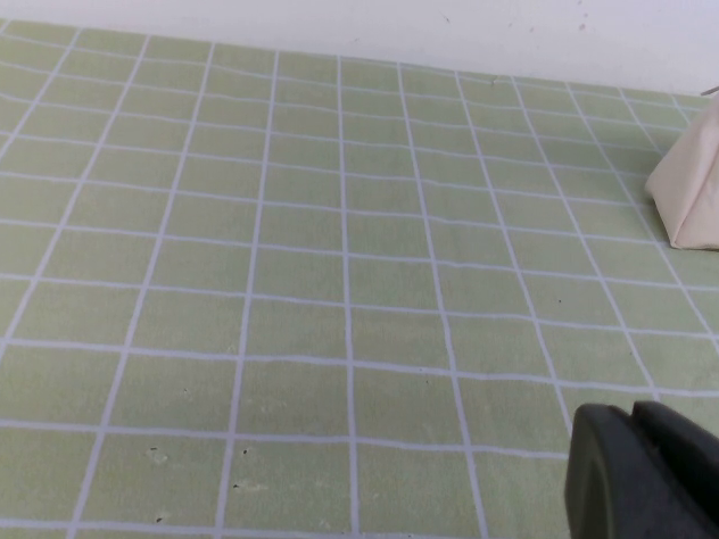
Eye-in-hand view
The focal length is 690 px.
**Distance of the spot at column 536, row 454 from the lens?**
32.0cm

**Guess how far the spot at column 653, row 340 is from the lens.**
40.3cm

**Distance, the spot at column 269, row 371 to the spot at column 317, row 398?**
2.8cm

